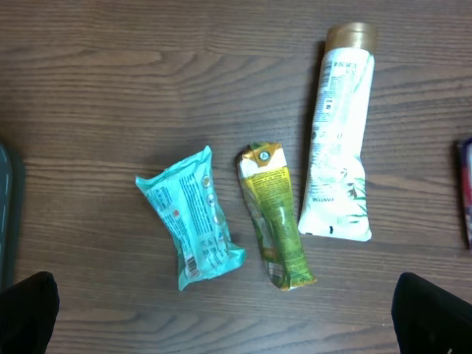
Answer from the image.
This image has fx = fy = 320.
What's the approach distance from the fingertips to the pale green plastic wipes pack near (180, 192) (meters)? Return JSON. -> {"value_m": 0.207}
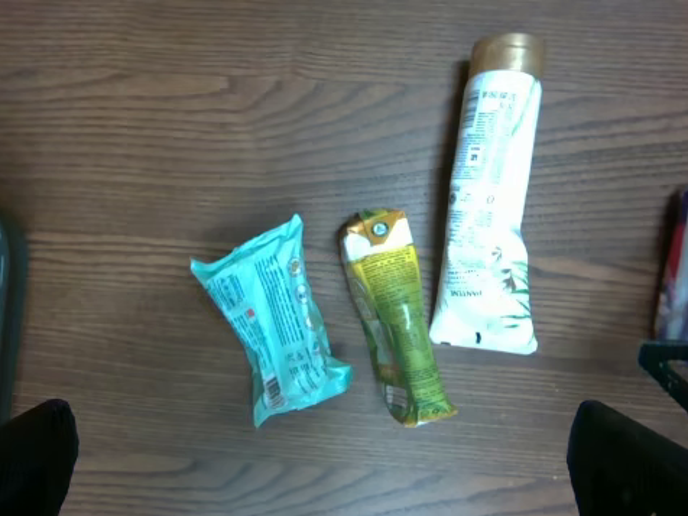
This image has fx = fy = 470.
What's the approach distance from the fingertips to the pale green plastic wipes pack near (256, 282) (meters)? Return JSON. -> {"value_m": 0.207}
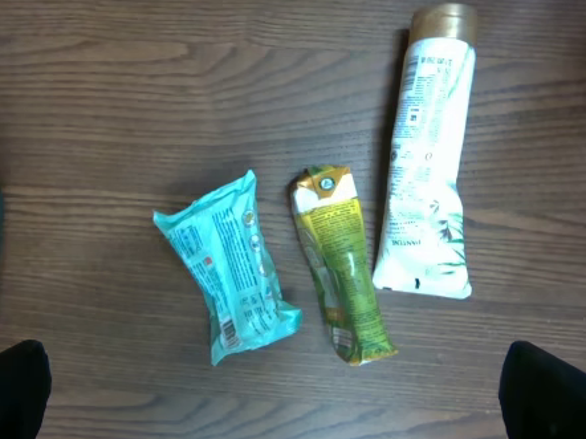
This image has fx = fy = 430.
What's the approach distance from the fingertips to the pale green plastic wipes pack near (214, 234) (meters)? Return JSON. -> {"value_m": 0.207}
